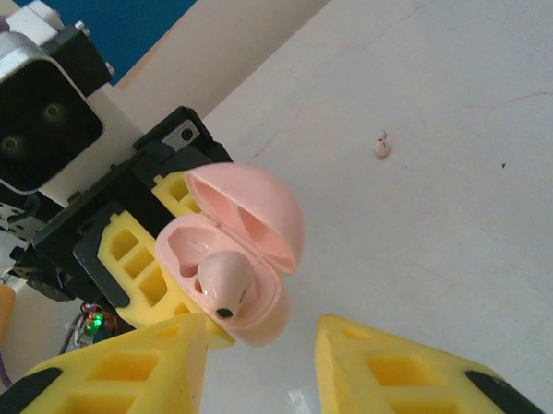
(1) If this were one lens of a stereo pair, which would show the smaller disparity between left and right images: the pale pinkish-white earbud at (225, 272) or the tiny pale pinkish earbud at (381, 147)? Return JSON.
Solution: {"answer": "the tiny pale pinkish earbud"}
(2) Starting from the centre of the picture, which direction leads away from the tiny pale pinkish earbud at (381, 147), right or left? Return JSON.
Solution: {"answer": "left"}
(3) If a gripper meant to grasp the leftmost of the tiny pale pinkish earbud at (381, 147) or the pale pinkish-white earbud at (225, 272) in the image slipped onto the other one, which did it end up grasping? Return JSON.
Solution: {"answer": "the tiny pale pinkish earbud"}
(4) If this image were a map with north pointing up, which of the pale pinkish-white earbud at (225, 272) or the tiny pale pinkish earbud at (381, 147) would lie further north? Return JSON.
Solution: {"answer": "the tiny pale pinkish earbud"}
